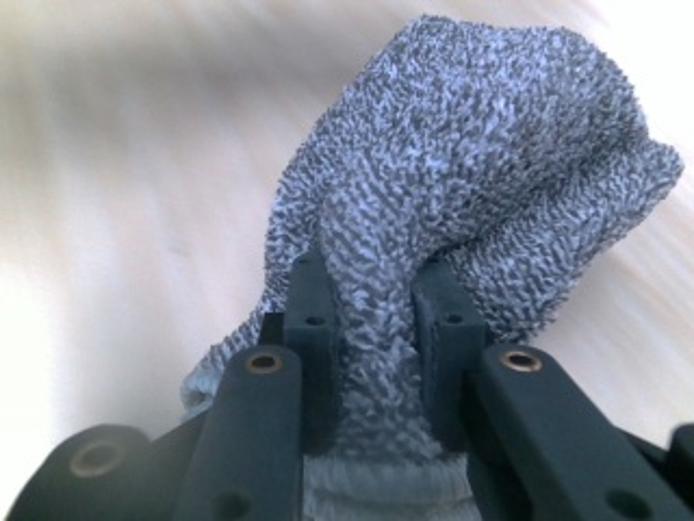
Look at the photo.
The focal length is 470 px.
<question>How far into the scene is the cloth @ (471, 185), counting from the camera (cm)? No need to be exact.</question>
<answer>9 centimeters.</answer>
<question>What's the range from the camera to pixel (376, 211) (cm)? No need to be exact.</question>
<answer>9 centimeters.</answer>
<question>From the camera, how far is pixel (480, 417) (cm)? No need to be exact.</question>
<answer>7 centimeters.</answer>
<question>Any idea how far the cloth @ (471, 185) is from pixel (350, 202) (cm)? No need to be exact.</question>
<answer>2 centimeters.</answer>
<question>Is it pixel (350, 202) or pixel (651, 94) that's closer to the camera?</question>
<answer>Pixel (350, 202).</answer>
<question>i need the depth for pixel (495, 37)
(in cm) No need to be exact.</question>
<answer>10 centimeters.</answer>
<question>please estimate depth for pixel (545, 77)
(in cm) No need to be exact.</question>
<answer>9 centimeters.</answer>
